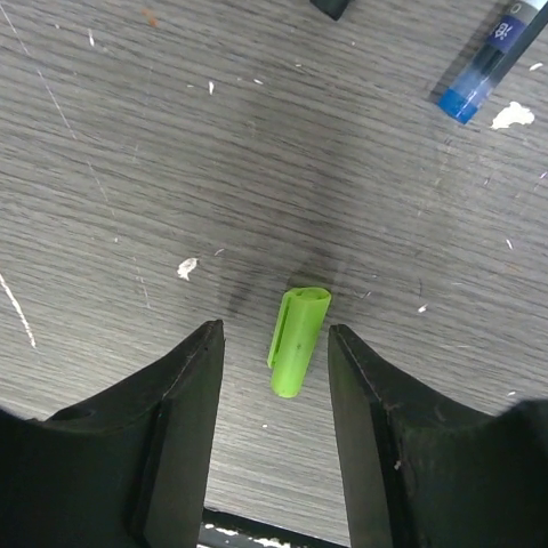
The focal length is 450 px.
Input: When the wrist drifts left in the image from above the blue-ended pen near (x=514, y=29), is it going toward or away from the light green pen cap near (x=304, y=307)?
Output: Toward.
Input: If the blue-ended pen near (x=514, y=29) were stacked directly on top of the light green pen cap near (x=304, y=307), which way would the blue-ended pen near (x=514, y=29) have to shift sideways in the image: right or left?
Output: Left.
